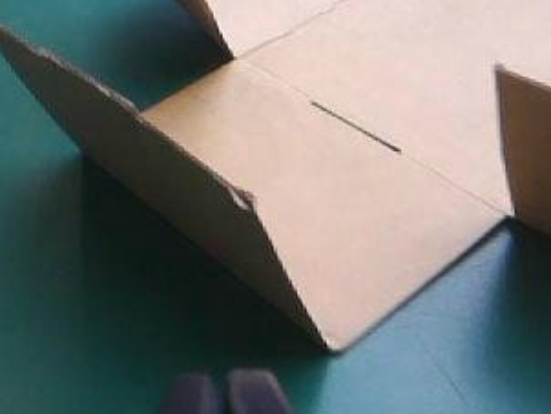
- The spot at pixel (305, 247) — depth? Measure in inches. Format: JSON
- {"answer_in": 15.0}
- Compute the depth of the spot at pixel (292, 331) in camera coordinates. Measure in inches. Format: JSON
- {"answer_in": 13.7}
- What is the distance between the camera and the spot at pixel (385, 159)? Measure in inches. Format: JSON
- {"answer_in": 16.7}
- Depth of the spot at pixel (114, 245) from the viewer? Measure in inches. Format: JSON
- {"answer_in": 15.4}
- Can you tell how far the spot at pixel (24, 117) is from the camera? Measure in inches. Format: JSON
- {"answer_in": 18.5}
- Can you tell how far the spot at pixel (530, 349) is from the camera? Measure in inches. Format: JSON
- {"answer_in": 13.3}
